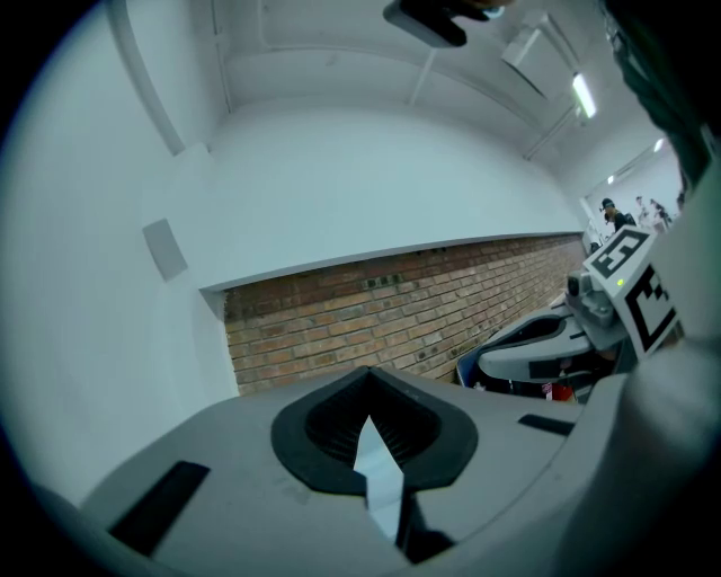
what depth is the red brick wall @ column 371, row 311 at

795 mm

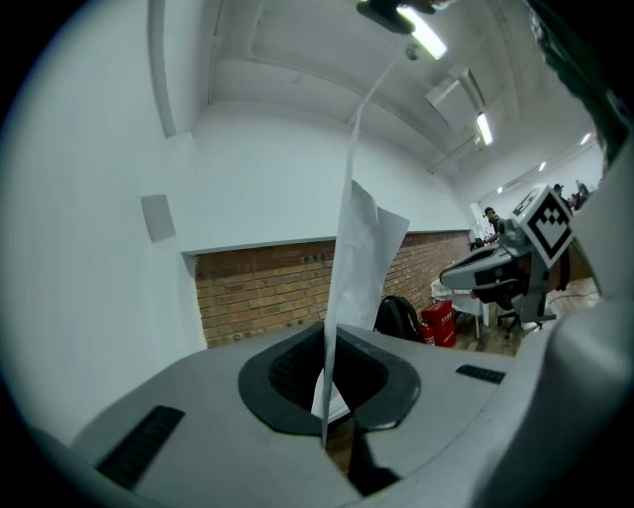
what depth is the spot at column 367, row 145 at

1661 mm

